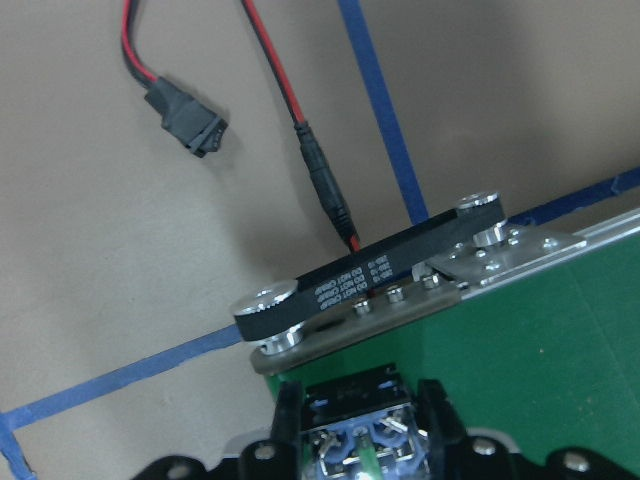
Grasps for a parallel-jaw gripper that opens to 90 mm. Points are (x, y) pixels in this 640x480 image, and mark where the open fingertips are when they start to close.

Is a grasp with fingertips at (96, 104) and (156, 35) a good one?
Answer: No

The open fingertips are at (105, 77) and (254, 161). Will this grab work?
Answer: Yes

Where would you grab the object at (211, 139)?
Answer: [[138, 138], [194, 66]]

